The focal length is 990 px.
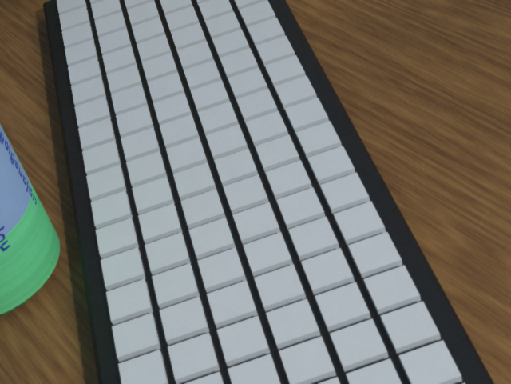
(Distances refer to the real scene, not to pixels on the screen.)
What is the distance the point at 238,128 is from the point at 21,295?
120 millimetres

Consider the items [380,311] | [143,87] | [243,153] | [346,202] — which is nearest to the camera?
[380,311]

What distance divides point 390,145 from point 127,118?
12.7cm

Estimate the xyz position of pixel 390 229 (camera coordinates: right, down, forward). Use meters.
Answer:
(0.052, 0.014, 0.383)

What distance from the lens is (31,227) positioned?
40.6 cm

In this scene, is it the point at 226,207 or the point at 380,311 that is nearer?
the point at 380,311

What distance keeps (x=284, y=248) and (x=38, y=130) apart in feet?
0.61

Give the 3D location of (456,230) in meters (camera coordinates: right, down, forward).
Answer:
(0.080, 0.015, 0.394)

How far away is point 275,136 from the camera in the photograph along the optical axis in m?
0.44

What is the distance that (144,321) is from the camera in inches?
14.69

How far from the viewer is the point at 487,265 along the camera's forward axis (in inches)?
14.84

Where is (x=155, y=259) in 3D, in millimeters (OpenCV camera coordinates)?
(-40, 27, 396)

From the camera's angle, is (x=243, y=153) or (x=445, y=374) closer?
(x=445, y=374)

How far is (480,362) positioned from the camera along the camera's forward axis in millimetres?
330

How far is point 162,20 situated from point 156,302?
0.675 ft

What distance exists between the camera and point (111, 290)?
39.3 centimetres

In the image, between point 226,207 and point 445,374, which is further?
point 226,207

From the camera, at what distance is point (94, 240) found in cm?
41.8

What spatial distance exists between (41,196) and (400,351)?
0.21 meters

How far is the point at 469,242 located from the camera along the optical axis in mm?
387

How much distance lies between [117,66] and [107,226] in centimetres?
12.0

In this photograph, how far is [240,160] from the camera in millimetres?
430

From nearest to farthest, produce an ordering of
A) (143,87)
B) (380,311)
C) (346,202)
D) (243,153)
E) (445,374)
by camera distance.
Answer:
(445,374)
(380,311)
(346,202)
(243,153)
(143,87)
